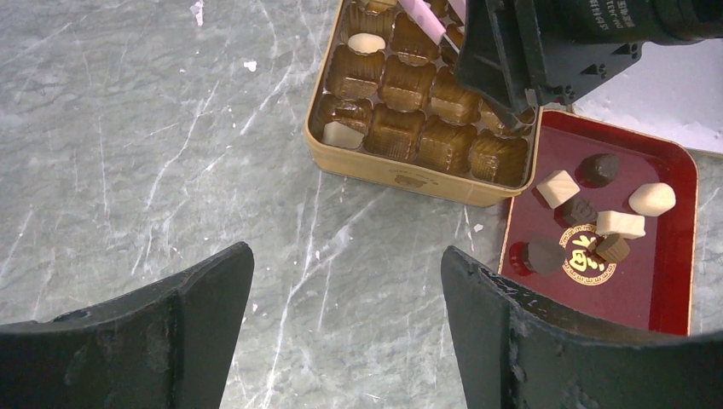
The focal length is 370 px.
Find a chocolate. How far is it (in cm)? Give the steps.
Pixel: (601, 165)
Edges: (600, 154), (600, 187)
Apparent size = 187 − 154 = 33 px
Real size ≈ 3.0 cm
Depth = focal length × real size / apparent size = 370 × 3.0 / 33 = 33.6 cm
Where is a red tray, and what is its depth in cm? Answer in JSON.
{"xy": [633, 291], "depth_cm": 32.7}
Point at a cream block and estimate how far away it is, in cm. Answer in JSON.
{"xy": [615, 223], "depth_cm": 32.2}
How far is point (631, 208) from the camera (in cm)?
34.4
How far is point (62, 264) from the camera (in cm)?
30.1
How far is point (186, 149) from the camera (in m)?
0.327
